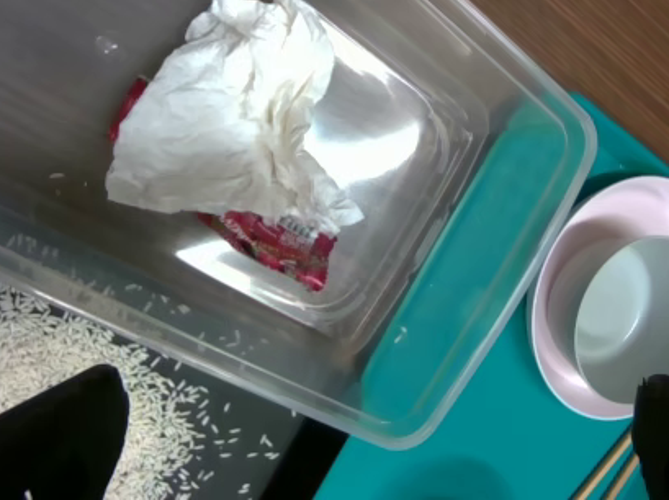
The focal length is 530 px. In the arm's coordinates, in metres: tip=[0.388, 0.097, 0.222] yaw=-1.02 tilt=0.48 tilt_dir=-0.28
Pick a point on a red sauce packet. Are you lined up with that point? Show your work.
Red sauce packet: at (285, 245)
Where the gripper would land: (247, 224)
Error right in the picture ≈ 0.019 m
Error up in the picture ≈ -0.013 m
Picture right, in the arm's axes = (cos(yaw), sin(yaw)) = (cos(-1.02), sin(-1.02)) = (0.523, -0.852)
Picture up, in the arm's axes = (-sin(yaw), cos(yaw)) = (0.852, 0.523)
Move = error right × picture right + error up × picture up = 0.019 × (0.523, -0.852) + (-0.013) × (0.852, 0.523) = (-0.001, -0.023) m
Target = tip + move = (0.388, 0.097) + (-0.001, -0.023) = (0.387, 0.074) m
Distance to move = √((-0.001)² + (-0.023)²) = 0.023 m
Lined up (within 0.02 m)? 0.023 ≥ 0.02, so no
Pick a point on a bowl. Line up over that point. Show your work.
Bowl: at (633, 286)
Where the gripper would land: (247, 224)
Error right in the picture ≈ 0.291 m
Error up in the picture ≈ -0.069 m
Picture right, in the arm's axes = (cos(yaw), sin(yaw)) = (cos(-1.02), sin(-1.02)) = (0.523, -0.852)
Picture up, in the arm's axes = (-sin(yaw), cos(yaw)) = (0.852, 0.523)
Move = error right × picture right + error up × picture up = 0.291 × (0.523, -0.852) + (-0.069) × (0.852, 0.523) = (0.093, -0.284) m
Target = tip + move = (0.388, 0.097) + (0.093, -0.284) = (0.481, -0.187) m
Distance to move = √(0.093² + (-0.284)²) = 0.299 m
Lined up to begin with (within 0.02 m)? 0.299 ≥ 0.02, so no
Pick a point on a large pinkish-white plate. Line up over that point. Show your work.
Large pinkish-white plate: at (648, 206)
Where the gripper would land: (247, 224)
Error right in the picture ≈ 0.295 m
Error up in the picture ≈ -0.006 m (measured parallel to the ground, though from here the point appears above the landing spot)
Picture right, in the arm's axes = (cos(yaw), sin(yaw)) = (cos(-1.02), sin(-1.02)) = (0.523, -0.852)
Picture up, in the arm's axes = (-sin(yaw), cos(yaw)) = (0.852, 0.523)
Move = error right × picture right + error up × picture up = 0.295 × (0.523, -0.852) + (-0.006) × (0.852, 0.523) = (0.149, -0.254) m
Target = tip + move = (0.388, 0.097) + (0.149, -0.254) = (0.537, -0.157) m
Distance to move = √(0.149² + (-0.254)²) = 0.294 m
Lined up to begin with (within 0.02 m)? 0.294 ≥ 0.02, so no
